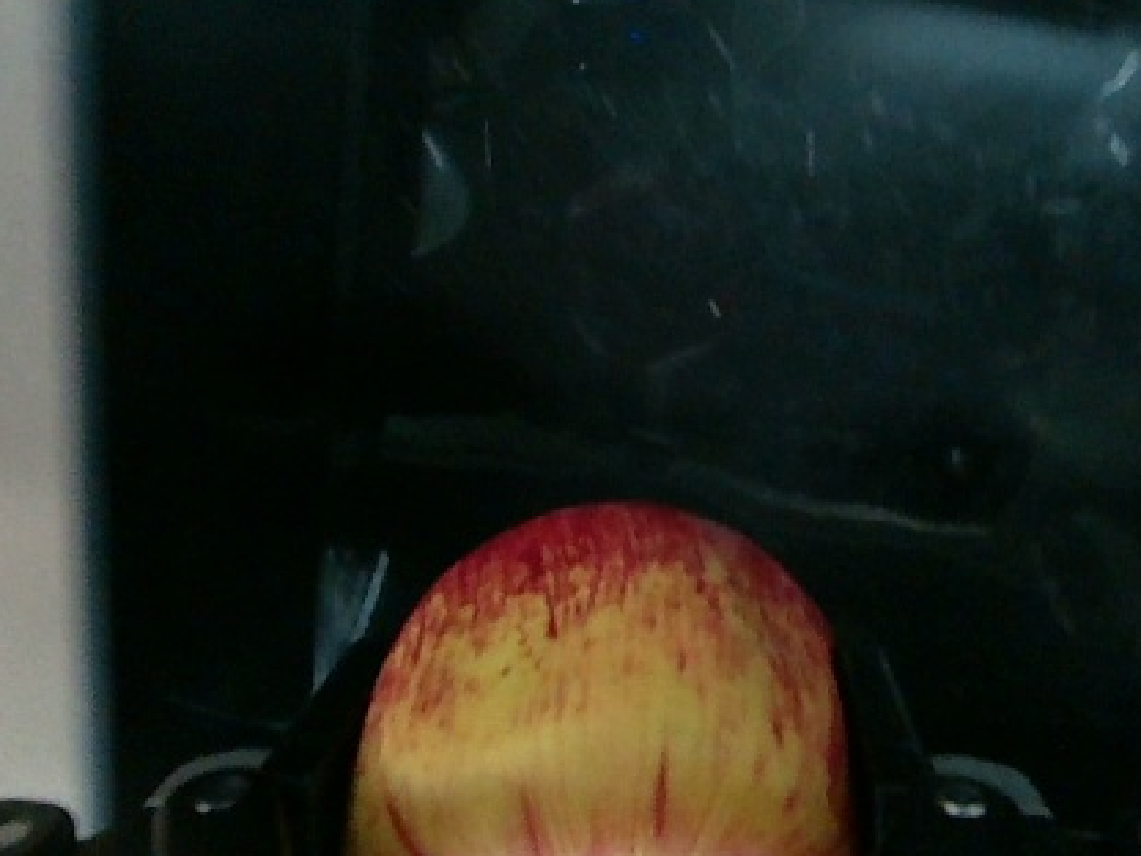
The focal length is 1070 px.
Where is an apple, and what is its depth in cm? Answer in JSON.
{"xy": [604, 786], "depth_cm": 11.9}
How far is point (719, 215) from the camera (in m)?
0.235
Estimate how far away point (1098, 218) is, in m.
0.236
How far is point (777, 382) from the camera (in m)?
0.250
